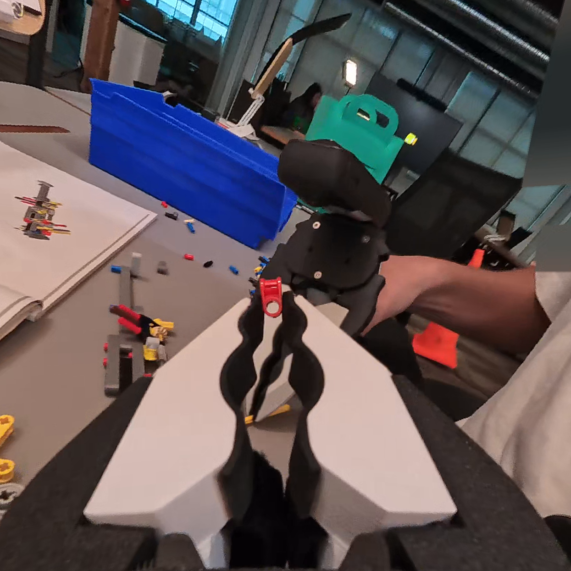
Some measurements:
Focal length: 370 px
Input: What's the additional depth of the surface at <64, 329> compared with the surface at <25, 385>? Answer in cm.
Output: Around 5.1 centimetres deeper.
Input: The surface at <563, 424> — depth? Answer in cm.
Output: Depth: 23.4 centimetres.
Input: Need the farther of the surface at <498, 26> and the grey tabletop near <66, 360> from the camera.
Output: It would be the surface at <498, 26>.
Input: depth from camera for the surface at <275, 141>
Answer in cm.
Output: It's roughly 284.2 centimetres from the lens.
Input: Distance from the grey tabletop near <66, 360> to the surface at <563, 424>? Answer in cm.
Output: I'd say 32.6 centimetres.
